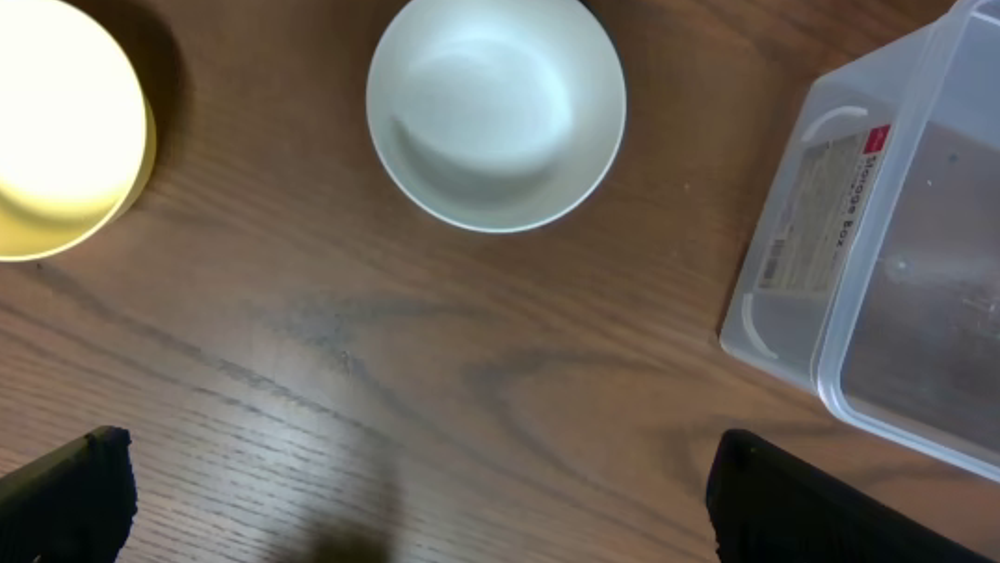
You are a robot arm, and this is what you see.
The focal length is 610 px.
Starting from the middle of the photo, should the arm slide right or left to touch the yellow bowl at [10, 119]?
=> Left.
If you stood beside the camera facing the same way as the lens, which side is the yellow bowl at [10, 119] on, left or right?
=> Left.
